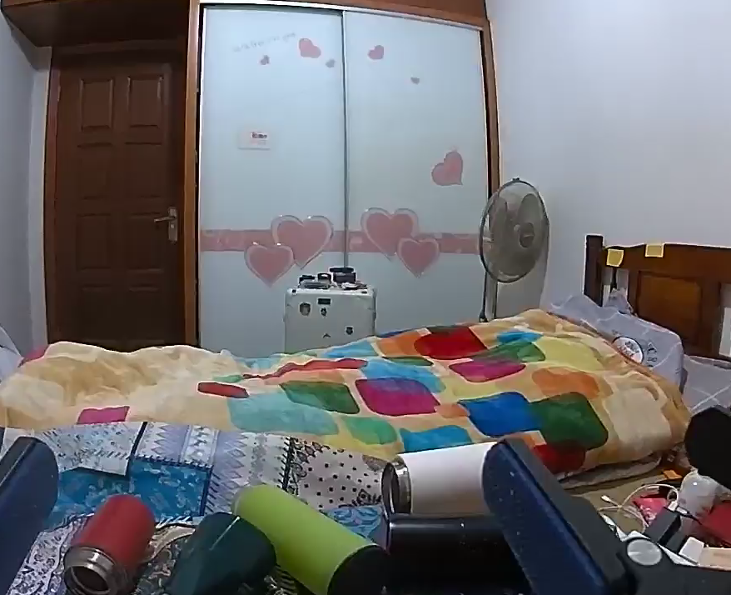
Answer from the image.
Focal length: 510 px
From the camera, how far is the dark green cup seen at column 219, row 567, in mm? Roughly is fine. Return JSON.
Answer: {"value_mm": 341}
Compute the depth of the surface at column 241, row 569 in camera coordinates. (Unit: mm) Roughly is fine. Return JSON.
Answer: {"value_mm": 349}
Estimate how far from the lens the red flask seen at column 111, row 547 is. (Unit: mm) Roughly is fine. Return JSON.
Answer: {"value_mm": 350}
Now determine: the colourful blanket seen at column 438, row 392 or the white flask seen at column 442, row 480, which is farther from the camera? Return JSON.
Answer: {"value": "colourful blanket"}
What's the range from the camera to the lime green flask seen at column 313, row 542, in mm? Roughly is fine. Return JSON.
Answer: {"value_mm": 388}
